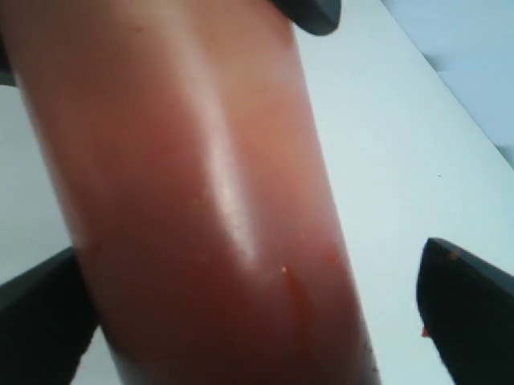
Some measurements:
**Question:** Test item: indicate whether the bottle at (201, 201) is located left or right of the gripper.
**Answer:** Left.

